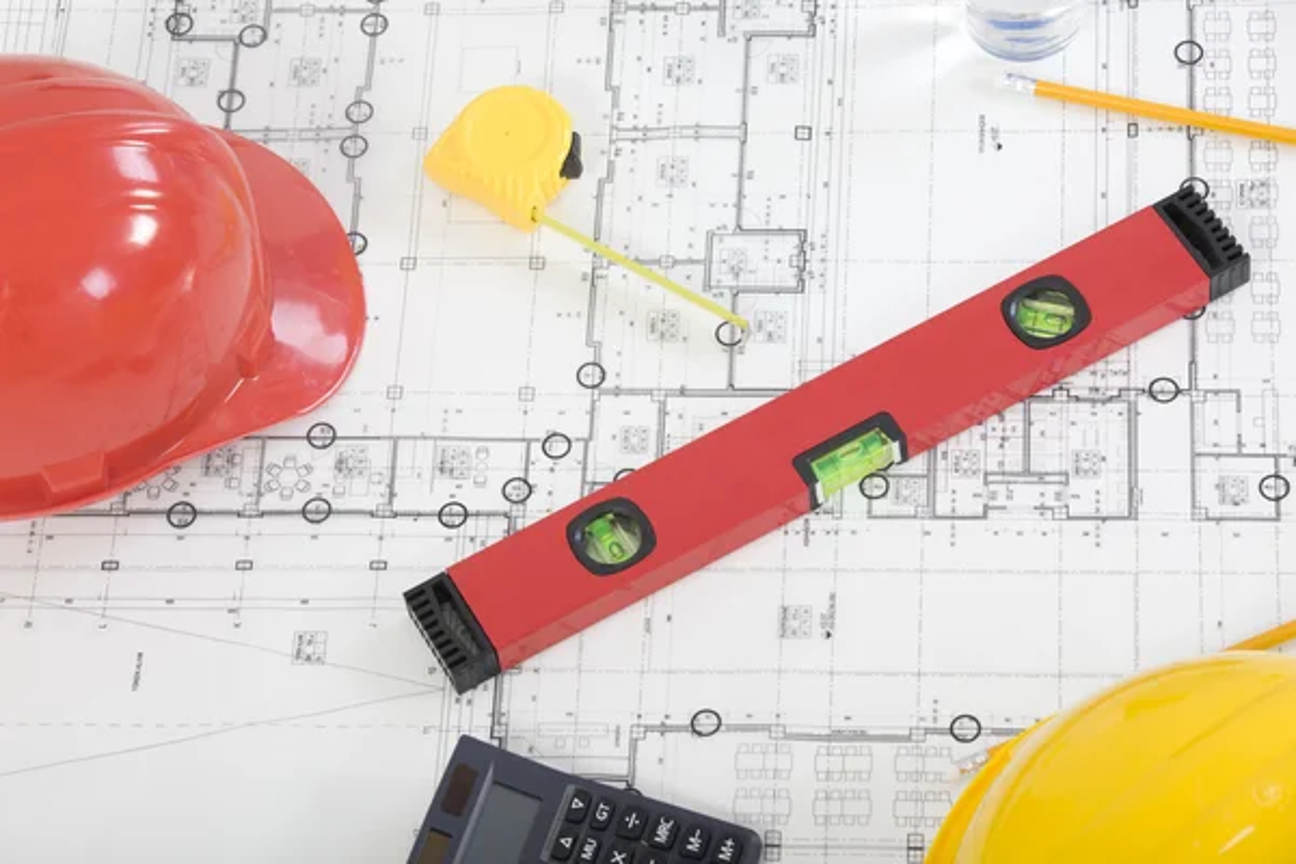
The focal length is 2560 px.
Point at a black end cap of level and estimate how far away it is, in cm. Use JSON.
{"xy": [452, 633], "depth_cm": 112.5}
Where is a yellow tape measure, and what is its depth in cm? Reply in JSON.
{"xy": [528, 169], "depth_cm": 118.6}
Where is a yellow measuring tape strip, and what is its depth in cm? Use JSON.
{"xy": [642, 271], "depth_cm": 118.2}
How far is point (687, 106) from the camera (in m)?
1.223
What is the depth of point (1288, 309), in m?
1.157
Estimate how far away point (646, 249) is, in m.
1.201
